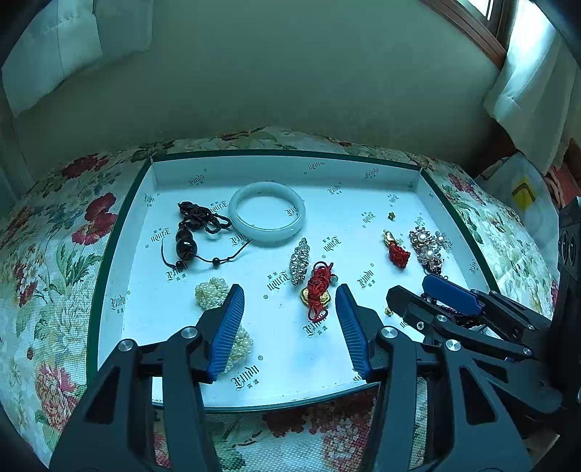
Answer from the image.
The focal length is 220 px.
**Estimate the distance between the camera and the surface at column 191, row 226. (in mm) Roughly is fine. Answer in a sentence.**
The surface at column 191, row 226 sits 179mm from the camera.

**The surface at column 254, row 341 vs the surface at column 219, row 391, which is nearer the lens? Answer in a sentence.**
Depth-wise, of the surface at column 254, row 341 and the surface at column 219, row 391, the nearer is the surface at column 219, row 391.

**How far is the surface at column 250, row 304 from me, looking through this camera, in mm? Roughly is fine. Answer in a sentence.**
The camera sees the surface at column 250, row 304 at a depth of 150mm.

**Tell me how far into the scene the surface at column 289, row 305 sits, measured from the camera. (in mm) Roughly is fine. Answer in a sentence.**
The scene depth at the surface at column 289, row 305 is 154mm.

**distance camera the surface at column 451, row 301
(in mm) Roughly is fine. Answer in a sentence.**
In this image, the depth of the surface at column 451, row 301 is roughly 140mm.

**What's the depth to the surface at column 397, row 88, in mm? Roughly is fine. Answer in a sentence.**
The distance from the camera to the surface at column 397, row 88 comes out to 342mm.

**how far away is the surface at column 191, row 226 from the surface at column 250, row 304
(in mm) Roughly is fine. Reply in plain English.**
Straight-line distance, the surface at column 250, row 304 to the surface at column 191, row 226: 85mm.

